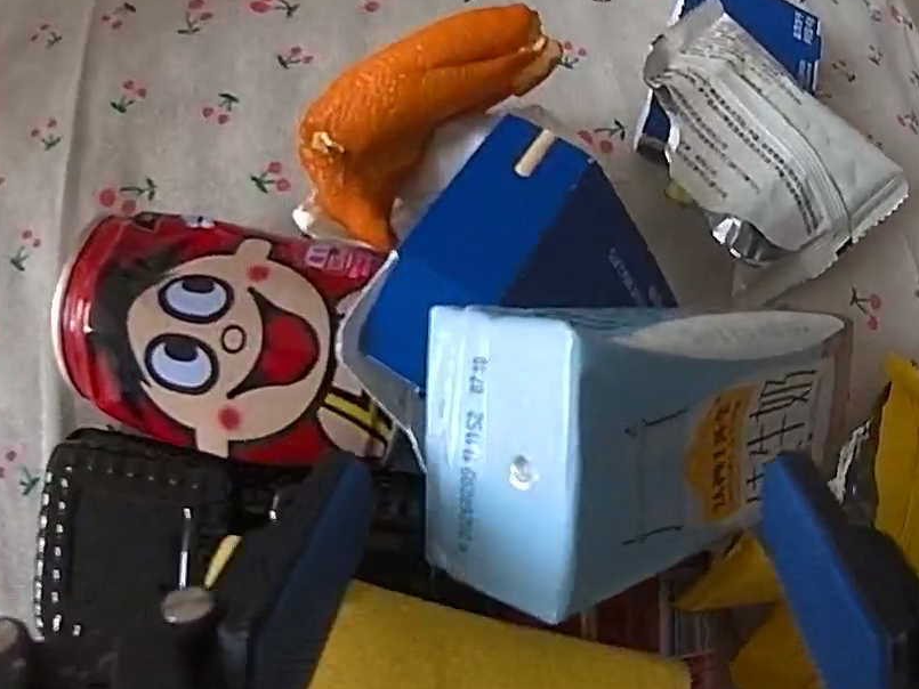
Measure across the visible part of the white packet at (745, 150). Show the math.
Real span ~ 9.3 cm
Opposite edges: (655, 45), (837, 257)
Span in the image = sqrt((837 - 655)**2 + (257 - 45)**2) = 279 px
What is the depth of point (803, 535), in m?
0.09
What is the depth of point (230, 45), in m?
0.21
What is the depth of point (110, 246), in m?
0.14
